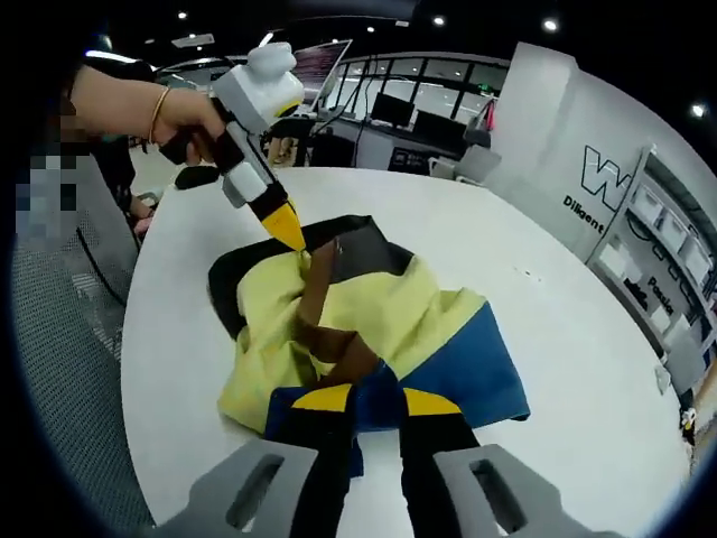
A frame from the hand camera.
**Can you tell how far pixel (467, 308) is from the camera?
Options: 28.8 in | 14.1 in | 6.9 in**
6.9 in

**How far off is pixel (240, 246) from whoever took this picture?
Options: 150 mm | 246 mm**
246 mm

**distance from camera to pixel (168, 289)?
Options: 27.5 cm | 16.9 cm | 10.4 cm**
16.9 cm

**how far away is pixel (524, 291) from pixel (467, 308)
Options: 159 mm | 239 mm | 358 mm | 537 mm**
239 mm

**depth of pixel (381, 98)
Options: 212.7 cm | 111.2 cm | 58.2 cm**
212.7 cm

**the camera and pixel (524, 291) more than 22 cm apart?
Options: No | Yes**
Yes

